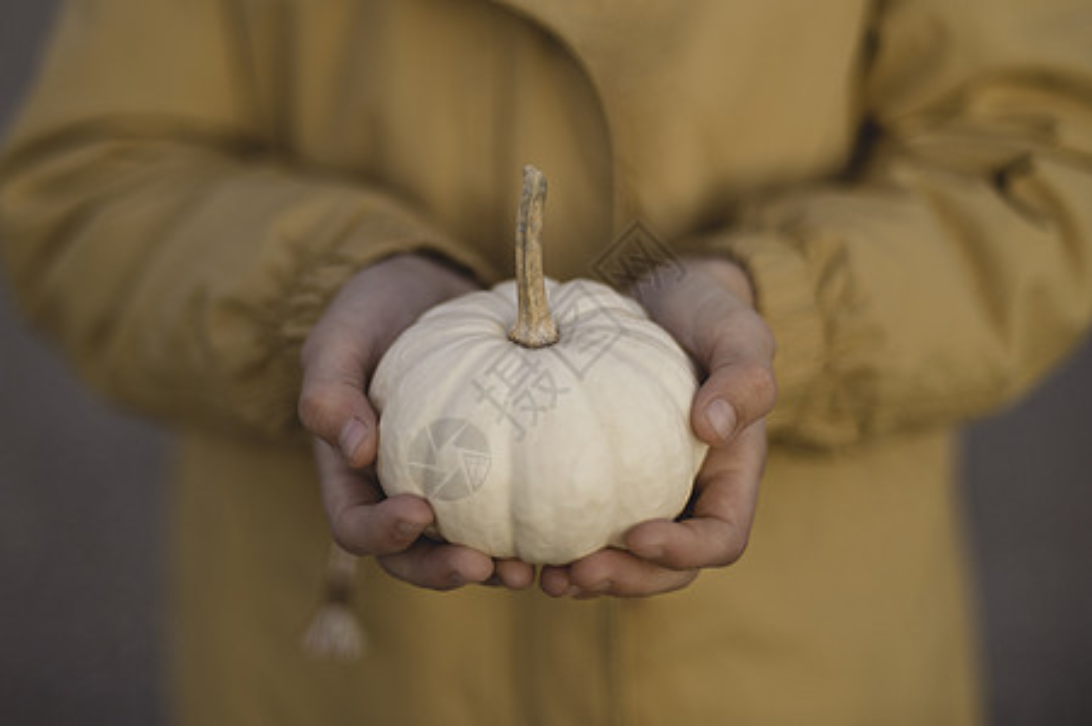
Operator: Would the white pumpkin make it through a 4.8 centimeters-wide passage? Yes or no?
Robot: No.
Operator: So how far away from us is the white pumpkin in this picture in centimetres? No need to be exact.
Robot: Roughly 46 centimeters.
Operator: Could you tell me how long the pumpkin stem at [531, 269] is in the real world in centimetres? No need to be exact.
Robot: Roughly 5 centimeters.
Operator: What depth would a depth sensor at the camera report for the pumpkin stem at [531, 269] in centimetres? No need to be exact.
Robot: Roughly 47 centimeters.
